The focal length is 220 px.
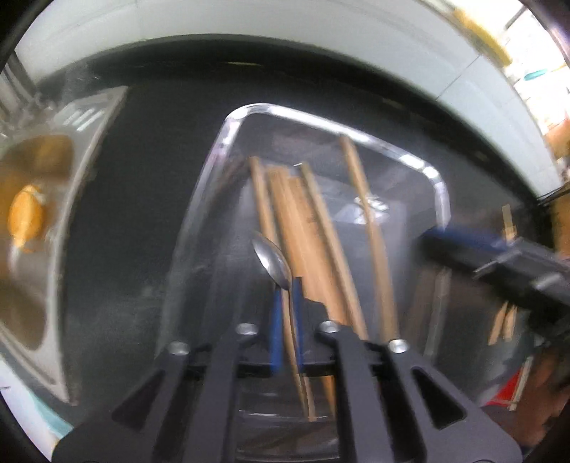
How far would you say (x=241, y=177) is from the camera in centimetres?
17.8

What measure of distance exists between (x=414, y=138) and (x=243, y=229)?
0.258 meters

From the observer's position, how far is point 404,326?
0.600 ft

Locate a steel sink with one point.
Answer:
[72,173]

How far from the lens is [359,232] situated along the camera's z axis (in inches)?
7.58

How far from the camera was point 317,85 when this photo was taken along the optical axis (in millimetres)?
234

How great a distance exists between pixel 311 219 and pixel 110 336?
0.209 metres

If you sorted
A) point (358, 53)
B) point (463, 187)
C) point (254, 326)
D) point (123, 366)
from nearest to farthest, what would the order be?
point (254, 326), point (123, 366), point (358, 53), point (463, 187)

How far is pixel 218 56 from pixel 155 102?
104 mm

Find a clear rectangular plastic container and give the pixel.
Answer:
(320,142)

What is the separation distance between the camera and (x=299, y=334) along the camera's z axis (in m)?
0.077

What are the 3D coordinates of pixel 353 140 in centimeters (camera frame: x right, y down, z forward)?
(5.7, -7.6, 16.5)

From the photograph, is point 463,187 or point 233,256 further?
point 463,187

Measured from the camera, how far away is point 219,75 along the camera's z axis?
212 millimetres

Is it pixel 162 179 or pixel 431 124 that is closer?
pixel 162 179

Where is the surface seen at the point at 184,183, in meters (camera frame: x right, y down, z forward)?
(-0.089, -0.042, 0.175)

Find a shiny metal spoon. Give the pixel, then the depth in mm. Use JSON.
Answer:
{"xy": [273, 262], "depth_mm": 114}

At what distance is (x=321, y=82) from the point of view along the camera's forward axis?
0.237m

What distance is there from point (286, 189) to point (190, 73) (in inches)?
8.19

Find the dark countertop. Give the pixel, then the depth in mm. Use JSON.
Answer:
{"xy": [150, 178], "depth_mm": 169}

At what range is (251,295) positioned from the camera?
0.533 feet
